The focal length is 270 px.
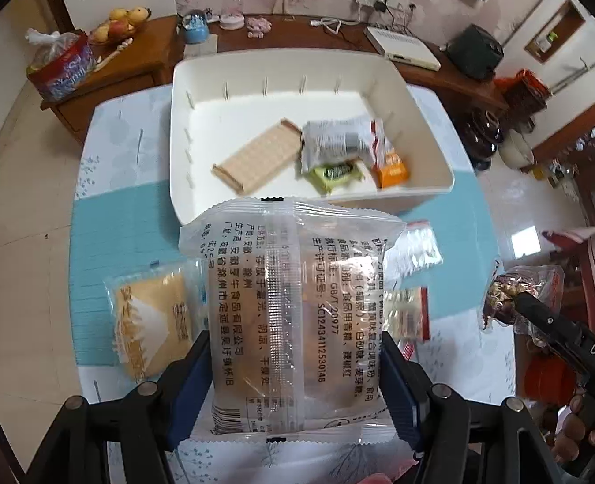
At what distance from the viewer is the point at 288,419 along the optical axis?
90mm

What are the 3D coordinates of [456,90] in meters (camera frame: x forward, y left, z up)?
(1.046, -0.800, 0.787)

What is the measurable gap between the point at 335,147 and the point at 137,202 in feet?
0.852

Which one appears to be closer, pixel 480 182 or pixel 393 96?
pixel 393 96

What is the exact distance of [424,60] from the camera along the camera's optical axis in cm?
95.1

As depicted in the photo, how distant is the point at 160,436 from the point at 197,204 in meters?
0.296

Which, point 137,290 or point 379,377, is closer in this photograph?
point 379,377

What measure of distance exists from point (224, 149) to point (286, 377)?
1.066ft

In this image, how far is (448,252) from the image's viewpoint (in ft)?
1.176

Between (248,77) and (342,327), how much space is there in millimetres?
383

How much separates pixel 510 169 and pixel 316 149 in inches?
77.45

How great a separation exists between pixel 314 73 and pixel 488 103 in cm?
140.1

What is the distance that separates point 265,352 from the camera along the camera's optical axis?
93 millimetres

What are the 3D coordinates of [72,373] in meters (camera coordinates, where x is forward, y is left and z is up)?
(0.727, 0.931, -0.514)

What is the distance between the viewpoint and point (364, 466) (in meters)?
0.256

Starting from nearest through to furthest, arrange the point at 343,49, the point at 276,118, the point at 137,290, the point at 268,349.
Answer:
1. the point at 268,349
2. the point at 137,290
3. the point at 276,118
4. the point at 343,49

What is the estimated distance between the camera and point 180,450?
23.2 cm

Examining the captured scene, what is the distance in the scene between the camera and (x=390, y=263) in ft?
0.873

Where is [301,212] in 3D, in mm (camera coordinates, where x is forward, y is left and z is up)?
(110, -1, 12)

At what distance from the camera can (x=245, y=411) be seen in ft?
0.294

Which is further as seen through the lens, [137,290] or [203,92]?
[203,92]

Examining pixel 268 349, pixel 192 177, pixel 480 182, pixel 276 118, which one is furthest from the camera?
pixel 480 182

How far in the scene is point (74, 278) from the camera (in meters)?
0.269
